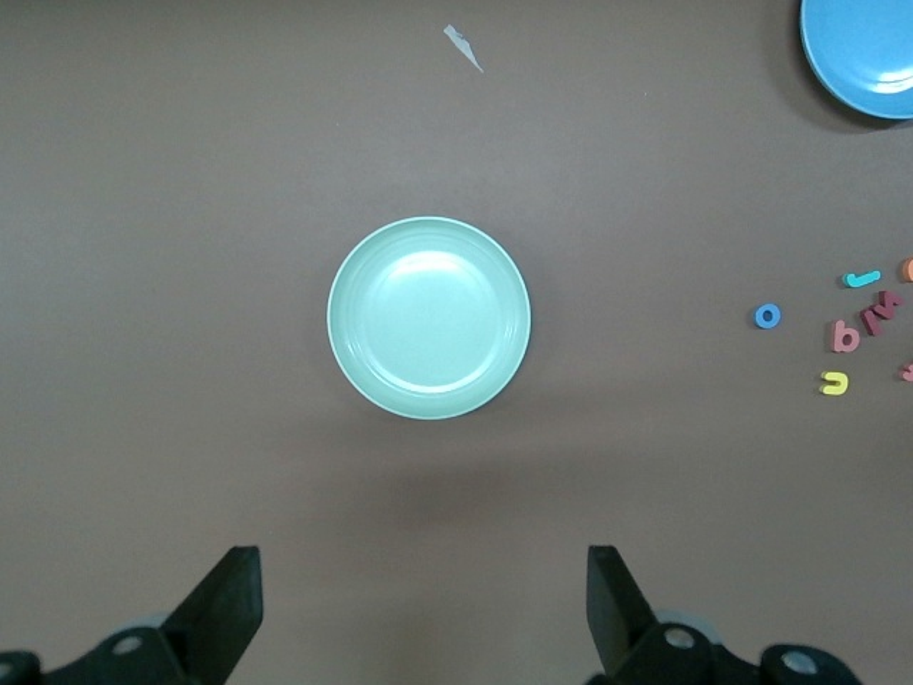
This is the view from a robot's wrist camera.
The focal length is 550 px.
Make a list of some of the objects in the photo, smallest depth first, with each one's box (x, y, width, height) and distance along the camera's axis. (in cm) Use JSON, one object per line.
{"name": "blue plate", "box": [800, 0, 113, 120], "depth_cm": 52.1}
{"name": "mint green plate", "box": [327, 217, 204, 203], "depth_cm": 55.7}
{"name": "blue letter o", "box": [755, 303, 27, 27], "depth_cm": 56.0}
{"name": "pink letter b", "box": [832, 320, 28, 32], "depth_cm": 56.0}
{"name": "yellow plastic letter", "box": [820, 371, 29, 24], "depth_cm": 56.2}

